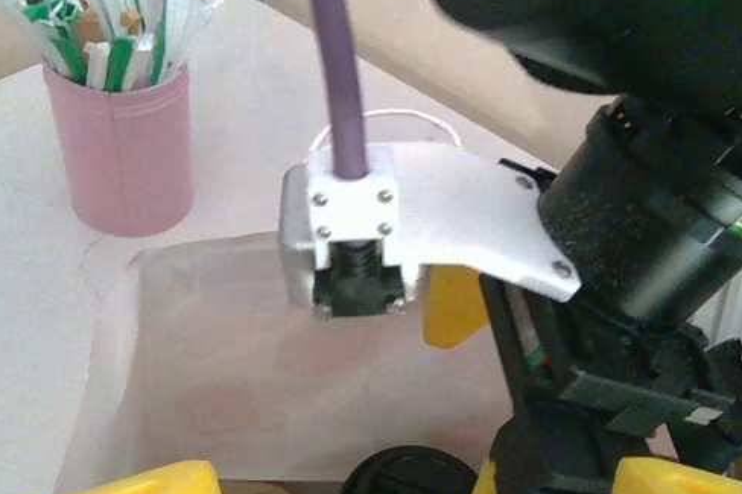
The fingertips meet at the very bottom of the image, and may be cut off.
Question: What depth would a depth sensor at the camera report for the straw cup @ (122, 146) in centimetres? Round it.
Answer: 46cm

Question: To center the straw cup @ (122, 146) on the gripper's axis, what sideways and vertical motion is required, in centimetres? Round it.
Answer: left: 22cm, down: 4cm

